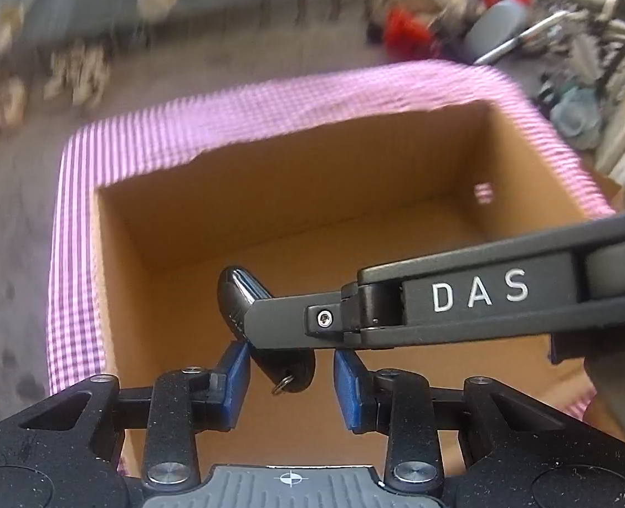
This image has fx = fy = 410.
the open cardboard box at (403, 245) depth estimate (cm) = 31.0
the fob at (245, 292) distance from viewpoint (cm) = 14.2
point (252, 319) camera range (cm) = 13.0
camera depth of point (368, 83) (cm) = 25.4
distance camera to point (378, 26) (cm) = 131.6
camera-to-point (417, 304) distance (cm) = 8.3
